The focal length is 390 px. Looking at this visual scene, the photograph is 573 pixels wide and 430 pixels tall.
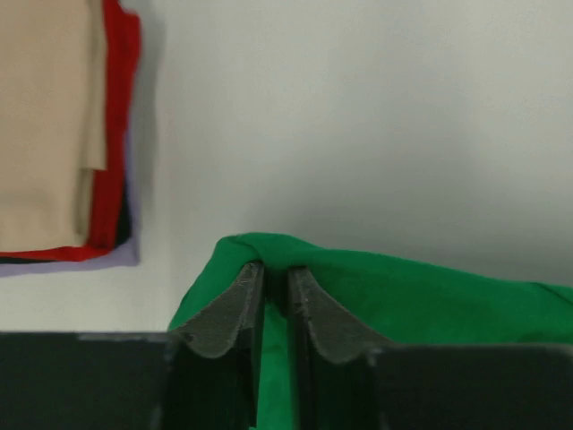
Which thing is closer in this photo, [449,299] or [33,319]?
[449,299]

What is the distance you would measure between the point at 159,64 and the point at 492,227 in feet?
1.031

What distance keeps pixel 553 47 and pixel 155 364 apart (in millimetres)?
385

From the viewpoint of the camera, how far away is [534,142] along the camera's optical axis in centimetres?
30.7

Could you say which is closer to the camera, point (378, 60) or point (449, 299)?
point (449, 299)

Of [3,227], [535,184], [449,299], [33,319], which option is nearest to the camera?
[449,299]

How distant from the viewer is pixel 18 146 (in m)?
0.262

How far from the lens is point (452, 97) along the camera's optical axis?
315 millimetres

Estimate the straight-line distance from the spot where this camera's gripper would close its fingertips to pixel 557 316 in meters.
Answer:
0.180

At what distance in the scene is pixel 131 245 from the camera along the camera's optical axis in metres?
0.332

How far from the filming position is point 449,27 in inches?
12.54

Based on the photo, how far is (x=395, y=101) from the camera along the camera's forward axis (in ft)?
1.049

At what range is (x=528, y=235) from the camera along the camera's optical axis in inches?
11.96

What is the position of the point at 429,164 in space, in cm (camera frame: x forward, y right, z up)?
(31.4, 11.5, 4.1)

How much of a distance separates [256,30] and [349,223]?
0.606 ft

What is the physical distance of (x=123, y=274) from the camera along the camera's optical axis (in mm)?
336

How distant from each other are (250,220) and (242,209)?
0.040 feet

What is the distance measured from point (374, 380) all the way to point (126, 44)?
13.29 inches

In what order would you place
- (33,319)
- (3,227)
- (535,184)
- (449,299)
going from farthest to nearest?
(33,319) > (535,184) > (3,227) > (449,299)

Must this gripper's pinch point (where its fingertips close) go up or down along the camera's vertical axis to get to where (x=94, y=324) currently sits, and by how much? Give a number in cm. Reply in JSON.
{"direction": "down", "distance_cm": 7.8}

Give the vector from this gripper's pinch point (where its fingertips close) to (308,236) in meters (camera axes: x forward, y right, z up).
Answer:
(0.172, 0.022, 0.001)

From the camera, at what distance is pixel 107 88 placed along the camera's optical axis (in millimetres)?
289

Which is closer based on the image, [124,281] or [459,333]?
[459,333]

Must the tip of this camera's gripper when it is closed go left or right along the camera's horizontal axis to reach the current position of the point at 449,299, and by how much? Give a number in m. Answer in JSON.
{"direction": "right", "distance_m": 0.087}

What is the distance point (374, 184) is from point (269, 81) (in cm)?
12.5

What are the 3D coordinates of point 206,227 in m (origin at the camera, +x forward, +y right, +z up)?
(0.331, -0.069, -0.010)

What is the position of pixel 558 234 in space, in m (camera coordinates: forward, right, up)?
(0.302, 0.211, -0.015)
